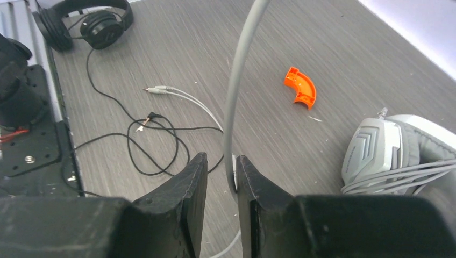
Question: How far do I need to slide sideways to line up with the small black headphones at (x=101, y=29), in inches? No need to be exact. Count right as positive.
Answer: -8

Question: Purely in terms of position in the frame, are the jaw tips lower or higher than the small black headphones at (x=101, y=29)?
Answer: lower

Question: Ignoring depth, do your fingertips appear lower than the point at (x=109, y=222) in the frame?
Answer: no

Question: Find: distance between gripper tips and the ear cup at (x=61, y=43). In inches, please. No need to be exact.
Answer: 17

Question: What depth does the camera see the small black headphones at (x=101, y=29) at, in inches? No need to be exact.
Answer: 15

